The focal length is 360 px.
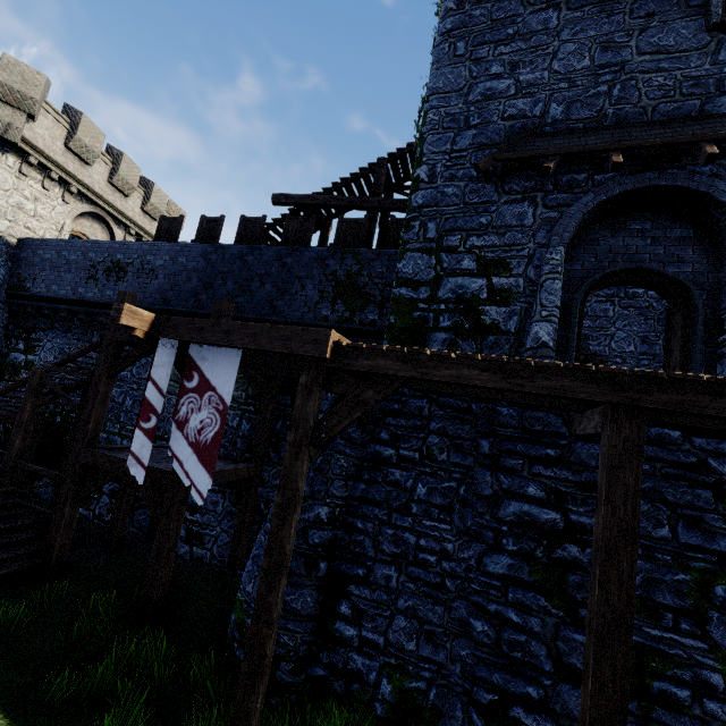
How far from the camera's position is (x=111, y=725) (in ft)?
15.9

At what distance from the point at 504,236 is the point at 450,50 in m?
5.47

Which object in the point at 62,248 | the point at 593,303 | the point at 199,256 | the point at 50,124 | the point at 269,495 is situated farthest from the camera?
the point at 50,124

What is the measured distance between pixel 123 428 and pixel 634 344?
745 inches

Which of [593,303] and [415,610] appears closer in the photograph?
[415,610]

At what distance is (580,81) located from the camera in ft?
25.8

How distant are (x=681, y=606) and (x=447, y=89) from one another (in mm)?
11216

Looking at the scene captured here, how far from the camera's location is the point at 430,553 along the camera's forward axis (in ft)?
20.7

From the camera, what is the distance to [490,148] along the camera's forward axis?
8.30 meters

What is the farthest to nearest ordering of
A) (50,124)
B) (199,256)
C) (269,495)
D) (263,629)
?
(50,124)
(199,256)
(269,495)
(263,629)

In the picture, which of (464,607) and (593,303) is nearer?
(464,607)

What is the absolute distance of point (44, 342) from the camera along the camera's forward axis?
15023 millimetres

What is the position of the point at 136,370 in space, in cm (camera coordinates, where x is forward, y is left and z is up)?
(1343, 837, -27)

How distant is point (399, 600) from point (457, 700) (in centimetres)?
151

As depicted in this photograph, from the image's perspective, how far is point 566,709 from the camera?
16.4 ft

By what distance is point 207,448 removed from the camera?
625cm

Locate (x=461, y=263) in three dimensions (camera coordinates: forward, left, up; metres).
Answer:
(8.00, -2.16, 2.19)

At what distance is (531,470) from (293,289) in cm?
857

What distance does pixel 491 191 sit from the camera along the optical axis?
8078 mm

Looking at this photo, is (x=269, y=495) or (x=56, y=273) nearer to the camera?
(x=269, y=495)

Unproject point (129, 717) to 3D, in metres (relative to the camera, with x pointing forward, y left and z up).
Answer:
(5.40, 3.47, -5.28)

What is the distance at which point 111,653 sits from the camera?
6426 millimetres

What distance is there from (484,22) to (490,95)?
222 centimetres
